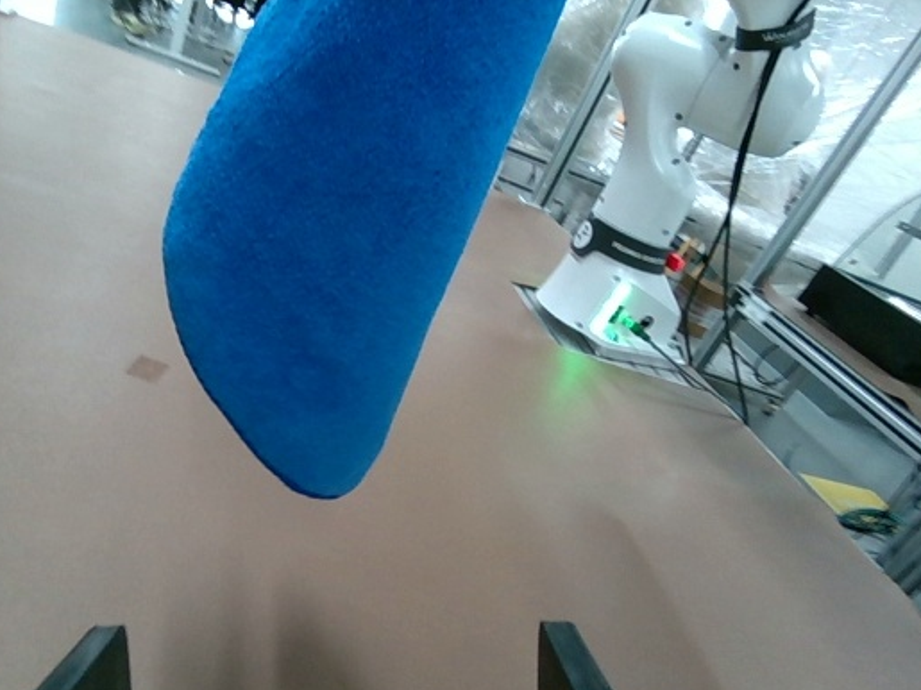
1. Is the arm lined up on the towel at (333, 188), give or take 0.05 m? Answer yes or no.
No
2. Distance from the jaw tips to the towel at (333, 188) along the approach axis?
About 5.1 cm
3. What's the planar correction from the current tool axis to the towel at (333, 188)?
0.4 cm left, then 11.4 cm up
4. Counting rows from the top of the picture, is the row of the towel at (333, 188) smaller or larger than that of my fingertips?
Smaller
